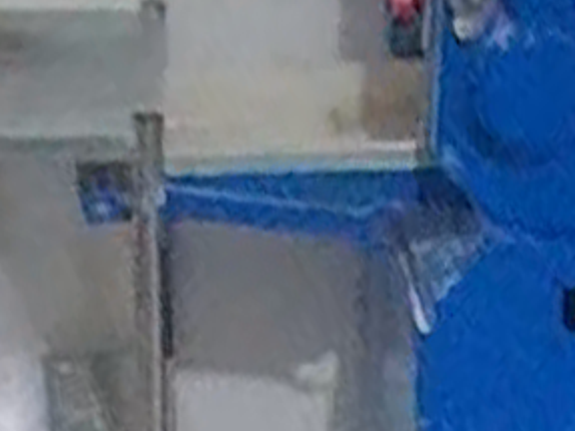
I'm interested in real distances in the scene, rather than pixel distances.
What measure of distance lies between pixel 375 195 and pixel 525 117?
0.156 meters

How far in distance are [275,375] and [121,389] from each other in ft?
1.051

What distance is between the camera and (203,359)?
5.492 ft

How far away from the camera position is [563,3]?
120.4cm

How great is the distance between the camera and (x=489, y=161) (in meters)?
1.269

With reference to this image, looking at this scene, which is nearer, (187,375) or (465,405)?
(465,405)

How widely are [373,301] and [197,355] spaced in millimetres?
195

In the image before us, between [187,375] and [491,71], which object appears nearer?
[491,71]

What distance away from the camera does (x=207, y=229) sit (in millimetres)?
1431

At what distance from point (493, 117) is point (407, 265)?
17.5 cm

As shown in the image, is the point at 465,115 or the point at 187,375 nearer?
the point at 465,115

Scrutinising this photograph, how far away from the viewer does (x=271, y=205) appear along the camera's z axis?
56.00 inches

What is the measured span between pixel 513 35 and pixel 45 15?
0.424 meters

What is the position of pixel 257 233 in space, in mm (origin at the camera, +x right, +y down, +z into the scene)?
(-27, 17, 1476)

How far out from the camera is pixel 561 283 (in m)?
1.293

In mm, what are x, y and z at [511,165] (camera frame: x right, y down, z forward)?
(181, -41, 1269)

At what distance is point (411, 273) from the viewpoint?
1358 mm

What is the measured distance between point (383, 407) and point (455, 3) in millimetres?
728

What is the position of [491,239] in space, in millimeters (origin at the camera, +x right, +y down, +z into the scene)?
(168, 20, 1293)

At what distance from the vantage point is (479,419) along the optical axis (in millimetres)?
1332

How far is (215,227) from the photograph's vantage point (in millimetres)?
1439
